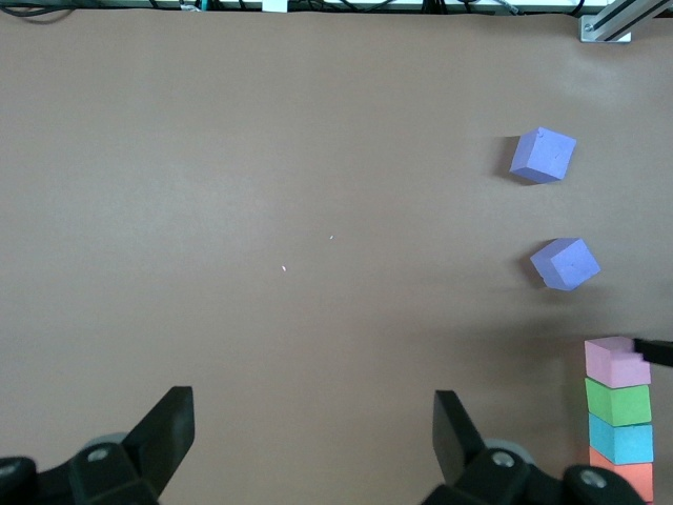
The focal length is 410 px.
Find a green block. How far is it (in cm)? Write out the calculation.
Position in the image: (623, 405)
Edge pixels: (615, 426), (620, 389)
Apparent span = sqrt((620 - 615)**2 + (426 - 389)**2) = 37 px
Real span ~ 5.9 cm
Distance = focal length * real span / apparent span = 410 * 5.9 / 37 = 65.4 cm
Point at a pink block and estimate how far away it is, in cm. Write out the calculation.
Position in the image: (613, 363)
Edge pixels: (614, 336), (619, 386)
Apparent span = sqrt((619 - 614)**2 + (386 - 336)**2) = 50 px
Real span ~ 8.1 cm
Distance = focal length * real span / apparent span = 410 * 8.1 / 50 = 66.4 cm
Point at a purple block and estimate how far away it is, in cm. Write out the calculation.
Position in the image: (543, 153)
Edge pixels: (517, 147), (568, 164)
Apparent span = sqrt((568 - 517)**2 + (164 - 147)**2) = 54 px
Real span ~ 7.8 cm
Distance = focal length * real span / apparent span = 410 * 7.8 / 54 = 59.2 cm
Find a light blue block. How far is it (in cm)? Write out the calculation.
Position in the image: (623, 444)
Edge pixels: (617, 463), (623, 426)
Apparent span = sqrt((623 - 617)**2 + (463 - 426)**2) = 37 px
Real span ~ 5.7 cm
Distance = focal length * real span / apparent span = 410 * 5.7 / 37 = 63.2 cm
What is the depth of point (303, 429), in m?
0.664
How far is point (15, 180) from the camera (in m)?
0.627
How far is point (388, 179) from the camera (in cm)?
65.0
